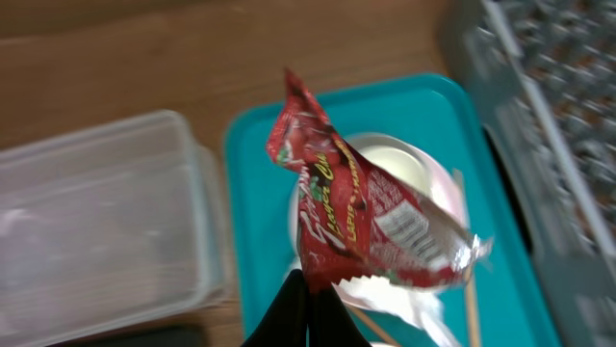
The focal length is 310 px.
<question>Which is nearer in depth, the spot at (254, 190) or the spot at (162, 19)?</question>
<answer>the spot at (254, 190)</answer>
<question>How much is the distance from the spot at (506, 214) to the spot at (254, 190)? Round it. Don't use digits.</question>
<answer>twenty-eight centimetres</answer>
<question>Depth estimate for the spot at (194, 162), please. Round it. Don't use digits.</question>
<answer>twenty-nine centimetres</answer>
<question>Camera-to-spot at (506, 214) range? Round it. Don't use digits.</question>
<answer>thirty-three centimetres</answer>
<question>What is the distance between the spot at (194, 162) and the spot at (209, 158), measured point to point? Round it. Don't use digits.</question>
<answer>eleven centimetres</answer>
